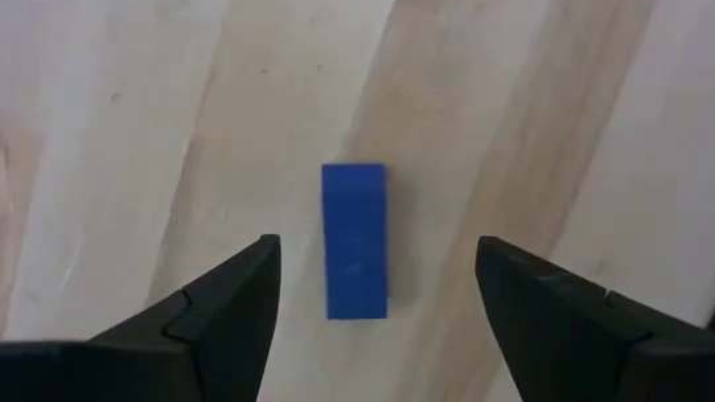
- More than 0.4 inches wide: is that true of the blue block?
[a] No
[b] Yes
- [b] Yes
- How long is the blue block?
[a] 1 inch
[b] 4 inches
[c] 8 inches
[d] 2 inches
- [d] 2 inches
